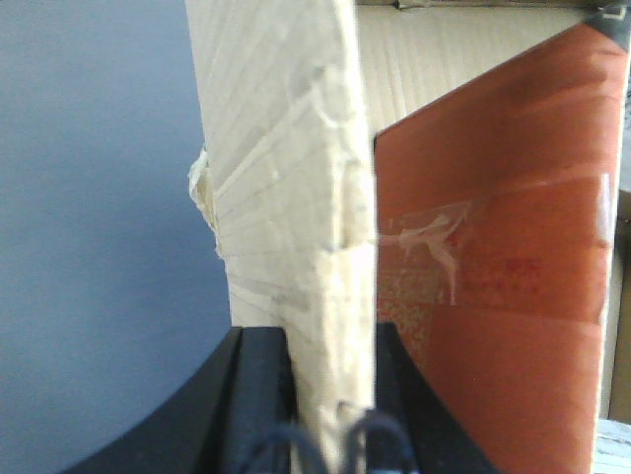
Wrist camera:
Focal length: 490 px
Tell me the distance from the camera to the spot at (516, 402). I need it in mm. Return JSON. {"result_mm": 142}
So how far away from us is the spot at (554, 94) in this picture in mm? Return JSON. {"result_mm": 142}
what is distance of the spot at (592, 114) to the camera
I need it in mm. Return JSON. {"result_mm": 129}
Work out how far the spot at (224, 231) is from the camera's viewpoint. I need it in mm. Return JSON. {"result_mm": 185}
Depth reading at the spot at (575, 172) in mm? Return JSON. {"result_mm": 130}
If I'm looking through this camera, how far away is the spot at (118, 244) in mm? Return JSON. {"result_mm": 501}
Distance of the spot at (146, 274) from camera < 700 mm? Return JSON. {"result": true}
